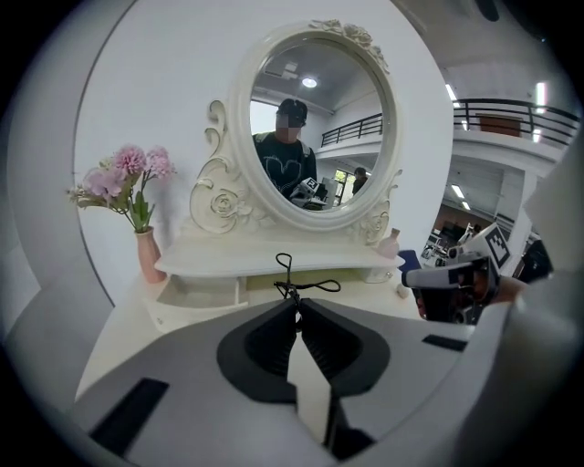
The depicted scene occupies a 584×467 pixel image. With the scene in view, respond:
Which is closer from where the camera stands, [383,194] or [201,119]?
[201,119]

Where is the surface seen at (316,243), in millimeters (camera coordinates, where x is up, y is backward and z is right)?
(-32, -432, 66)

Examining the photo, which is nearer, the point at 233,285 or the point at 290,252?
the point at 233,285

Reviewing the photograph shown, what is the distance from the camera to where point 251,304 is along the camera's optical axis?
28.2 centimetres

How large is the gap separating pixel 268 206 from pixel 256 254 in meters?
0.120

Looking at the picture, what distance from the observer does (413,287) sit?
0.464 ft

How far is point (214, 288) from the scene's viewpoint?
26.8cm

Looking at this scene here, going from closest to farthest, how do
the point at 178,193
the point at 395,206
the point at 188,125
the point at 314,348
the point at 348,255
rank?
the point at 314,348 → the point at 188,125 → the point at 178,193 → the point at 348,255 → the point at 395,206

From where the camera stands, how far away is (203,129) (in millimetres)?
224

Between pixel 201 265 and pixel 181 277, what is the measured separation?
0.073 metres

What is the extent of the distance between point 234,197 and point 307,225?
20.4 centimetres

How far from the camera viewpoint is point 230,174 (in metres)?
0.280

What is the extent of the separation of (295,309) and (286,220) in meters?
0.276

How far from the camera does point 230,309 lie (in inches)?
7.16

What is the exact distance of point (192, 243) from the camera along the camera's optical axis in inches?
11.02

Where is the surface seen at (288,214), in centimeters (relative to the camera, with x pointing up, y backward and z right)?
(4.7, -35.2, -1.7)

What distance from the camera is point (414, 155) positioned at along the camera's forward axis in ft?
1.426

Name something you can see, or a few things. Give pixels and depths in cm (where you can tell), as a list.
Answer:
- oval mirror (314, 119)
- eyelash curler (288, 277)
- small open drawer (197, 293): 25.4 cm
